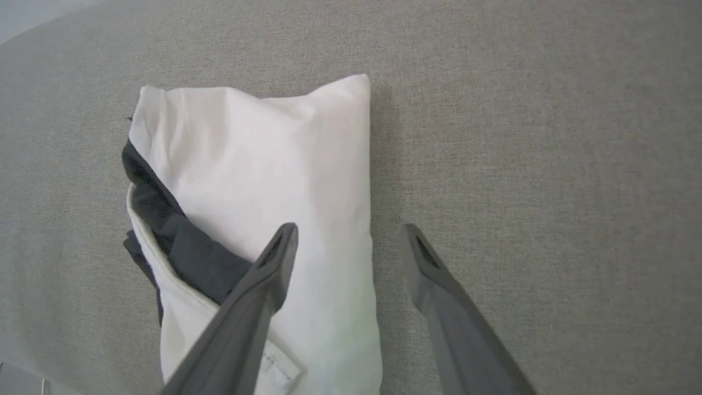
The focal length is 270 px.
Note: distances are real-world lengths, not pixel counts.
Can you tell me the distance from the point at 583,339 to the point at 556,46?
18.4 cm

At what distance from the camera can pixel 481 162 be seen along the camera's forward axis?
0.551 feet

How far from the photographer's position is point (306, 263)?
0.469 ft

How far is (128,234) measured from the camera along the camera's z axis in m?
0.201

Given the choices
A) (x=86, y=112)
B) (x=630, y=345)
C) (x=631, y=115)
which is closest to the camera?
(x=630, y=345)

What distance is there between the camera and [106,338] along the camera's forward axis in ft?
0.702

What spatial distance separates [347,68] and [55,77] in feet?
1.227

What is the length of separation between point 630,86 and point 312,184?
0.212 m

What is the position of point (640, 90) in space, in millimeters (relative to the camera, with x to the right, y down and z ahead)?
(187, -68, 163)

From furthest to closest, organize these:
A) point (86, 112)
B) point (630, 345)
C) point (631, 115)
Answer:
point (86, 112) → point (631, 115) → point (630, 345)

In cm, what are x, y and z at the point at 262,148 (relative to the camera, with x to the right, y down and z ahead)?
(-5.0, -2.8, 16.0)

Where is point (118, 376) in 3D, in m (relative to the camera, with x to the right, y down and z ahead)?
(-0.183, 0.144, 0.208)

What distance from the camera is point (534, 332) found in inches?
5.65

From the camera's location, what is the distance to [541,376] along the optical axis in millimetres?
139

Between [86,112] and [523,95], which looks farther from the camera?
[86,112]

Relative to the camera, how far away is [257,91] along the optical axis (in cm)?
21.8

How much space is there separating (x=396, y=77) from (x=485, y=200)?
105 millimetres

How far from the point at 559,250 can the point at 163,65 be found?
35.1 centimetres

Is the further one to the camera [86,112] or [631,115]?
[86,112]

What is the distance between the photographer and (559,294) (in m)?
0.145

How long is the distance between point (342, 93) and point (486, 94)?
9.6 centimetres

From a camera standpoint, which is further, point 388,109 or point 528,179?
point 388,109

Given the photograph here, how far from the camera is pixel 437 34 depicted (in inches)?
7.84
